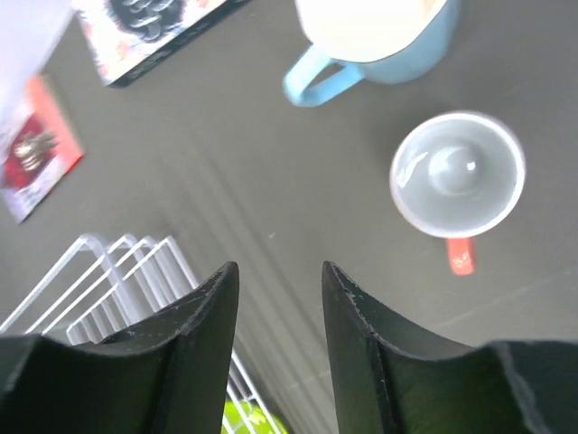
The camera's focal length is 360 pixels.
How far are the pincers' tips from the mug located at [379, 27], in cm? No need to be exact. 13
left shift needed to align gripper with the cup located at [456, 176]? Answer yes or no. no
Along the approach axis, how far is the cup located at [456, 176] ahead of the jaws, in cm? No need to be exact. 11
